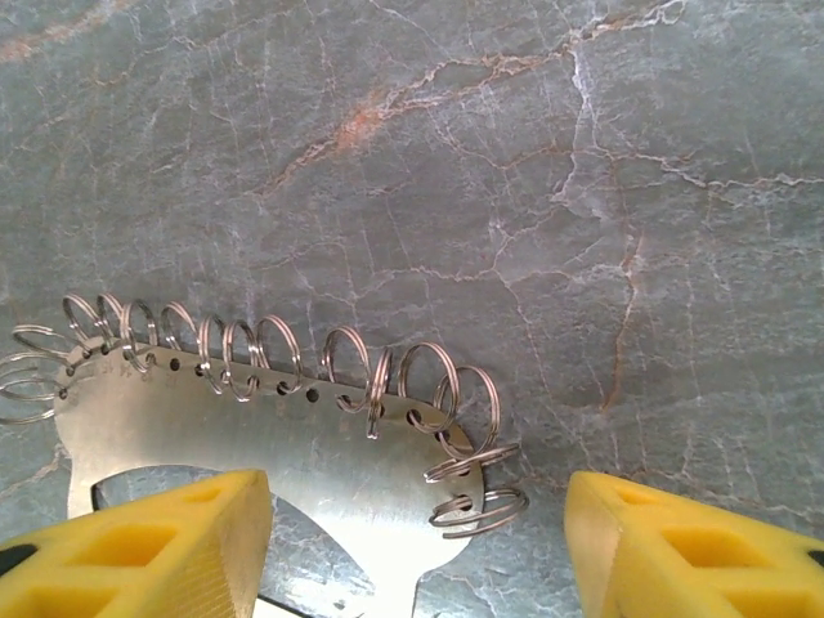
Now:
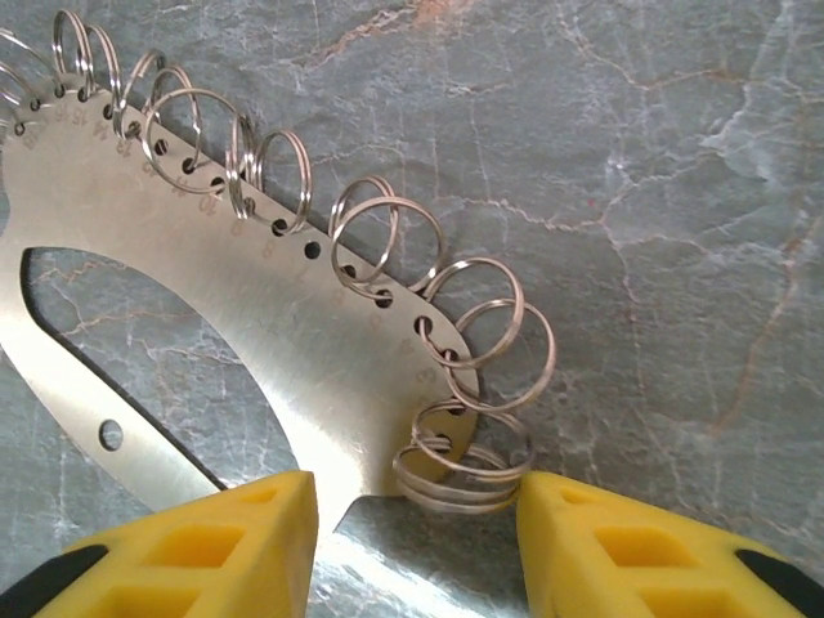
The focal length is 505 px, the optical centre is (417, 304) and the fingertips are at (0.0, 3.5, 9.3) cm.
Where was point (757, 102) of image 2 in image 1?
[582, 164]
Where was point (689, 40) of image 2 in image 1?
[527, 130]
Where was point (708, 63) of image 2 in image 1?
[543, 144]
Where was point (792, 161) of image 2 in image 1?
[614, 201]
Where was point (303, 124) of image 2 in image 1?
[268, 235]
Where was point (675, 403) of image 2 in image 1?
[572, 394]
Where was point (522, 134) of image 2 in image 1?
[426, 215]
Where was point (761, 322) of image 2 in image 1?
[619, 321]
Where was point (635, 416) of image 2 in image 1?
[546, 410]
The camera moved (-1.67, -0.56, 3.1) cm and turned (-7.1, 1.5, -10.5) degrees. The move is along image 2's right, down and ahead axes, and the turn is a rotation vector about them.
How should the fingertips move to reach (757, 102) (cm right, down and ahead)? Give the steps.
Same point in image 1: (582, 164)
Lens distortion: small
Without the rotation = (582, 164) rotated by (7.1, -1.5, 10.5) degrees = (603, 129)
Parallax in x = 603 - 757 = -154 px
Pixels from centre = 603 - 417 = 186 px
Depth = (focal length * move right - pixels from centre * move ahead) / parallax = (505 * (-1.67) - 186 * 3.1) / (-154) = (-843.35 - 576.6) / (-154) = -1419.95 / (-154) = 9.2 cm
Right of the camera = (x - centre x) * depth / focal length = (757 - 417) * 9.2 / 505 = 6.2 cm
Down from the camera = (y - centre y) * depth / focal length = (102 - 304) * 9.2 / 505 = -3.7 cm
Offset = (right, down, depth) - fingertips = (6.2, -3.7, 9.2) - (0.0, 3.5, 9.3) = (6.2, -7.2, -0.1) cm
Between the fingers? no
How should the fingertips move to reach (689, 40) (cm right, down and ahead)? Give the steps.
Same point in image 1: (527, 130)
Lens distortion: small
Without the rotation = (527, 130) rotated by (7.1, -1.5, 10.5) degrees = (555, 82)
Parallax in x = 555 - 689 = -134 px
Pixels from centre = 555 - 417 = 138 px
Depth = (focal length * move right - pixels from centre * move ahead) / parallax = (505 * (-1.67) - 138 * 3.1) / (-134) = (-843.35 - 427.8) / (-134) = -1271.15 / (-134) = 9.5 cm
Right of the camera = (x - centre x) * depth / focal length = (689 - 417) * 9.5 / 505 = 5.1 cm
Down from the camera = (y - centre y) * depth / focal length = (40 - 304) * 9.5 / 505 = -5.0 cm
Offset = (right, down, depth) - fingertips = (5.1, -5.0, 9.5) - (0.0, 3.5, 9.3) = (5.1, -8.5, 0.2) cm
Between the fingers? no
